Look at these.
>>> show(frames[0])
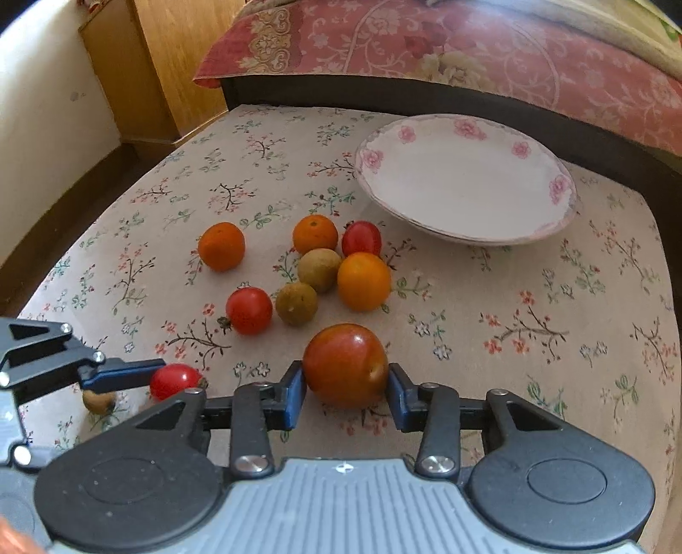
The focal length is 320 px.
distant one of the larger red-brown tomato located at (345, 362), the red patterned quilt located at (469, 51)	The red patterned quilt.
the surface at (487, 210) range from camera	22.2 centimetres.
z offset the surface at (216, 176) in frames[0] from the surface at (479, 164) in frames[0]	4.9 centimetres.
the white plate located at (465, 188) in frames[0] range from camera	23.9 centimetres.
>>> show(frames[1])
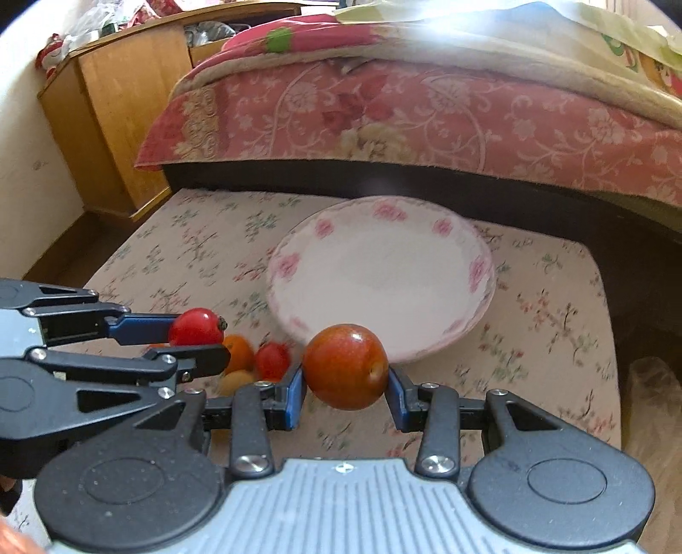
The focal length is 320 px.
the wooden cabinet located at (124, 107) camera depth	55.8 centimetres.
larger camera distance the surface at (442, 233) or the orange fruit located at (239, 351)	The surface at (442, 233).
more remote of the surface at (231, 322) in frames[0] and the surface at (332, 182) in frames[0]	The surface at (332, 182) in frames[0].
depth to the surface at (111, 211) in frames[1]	77.6 centimetres.
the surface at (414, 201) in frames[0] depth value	23.3 centimetres.
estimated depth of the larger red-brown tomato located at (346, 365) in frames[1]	12.0 centimetres.
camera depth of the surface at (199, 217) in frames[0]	26.7 centimetres.
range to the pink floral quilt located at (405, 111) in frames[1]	27.6 centimetres.
